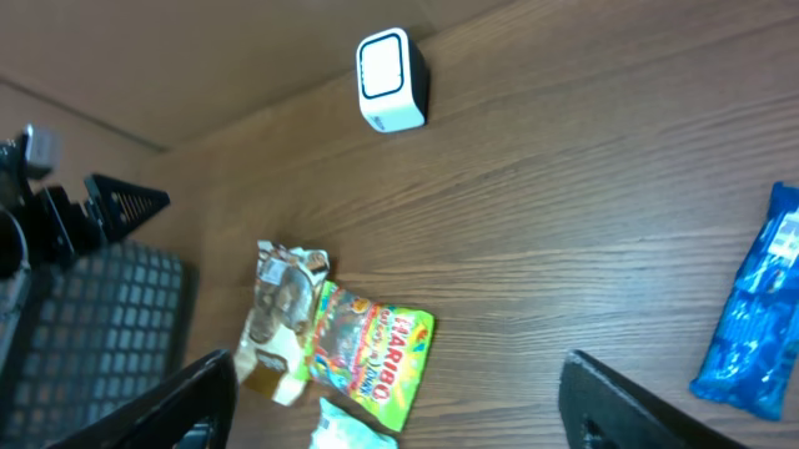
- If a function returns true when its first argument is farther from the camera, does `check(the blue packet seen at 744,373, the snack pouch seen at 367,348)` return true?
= no
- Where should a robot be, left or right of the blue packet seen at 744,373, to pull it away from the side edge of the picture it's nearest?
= left
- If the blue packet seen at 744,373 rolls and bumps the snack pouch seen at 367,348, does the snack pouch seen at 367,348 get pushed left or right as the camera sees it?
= left
